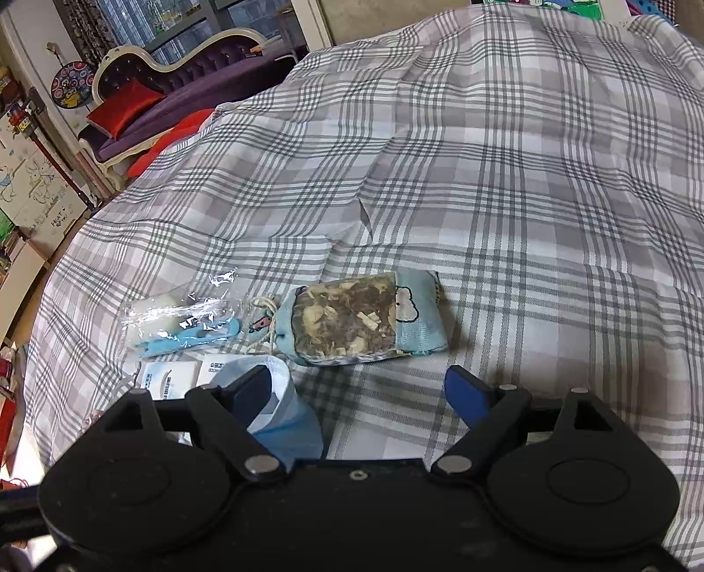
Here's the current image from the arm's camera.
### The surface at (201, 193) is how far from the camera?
Roughly 36.9 cm

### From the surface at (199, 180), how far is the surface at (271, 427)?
Roughly 35.6 cm

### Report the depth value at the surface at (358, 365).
Roughly 21.5 cm

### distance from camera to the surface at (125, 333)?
Roughly 31.1 cm

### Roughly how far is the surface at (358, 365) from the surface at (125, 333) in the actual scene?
Roughly 29.2 cm

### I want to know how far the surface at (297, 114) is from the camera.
Roughly 43.1 cm

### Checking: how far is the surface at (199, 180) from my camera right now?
Roughly 38.3 cm

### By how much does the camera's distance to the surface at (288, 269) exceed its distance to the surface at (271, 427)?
Roughly 13.4 cm

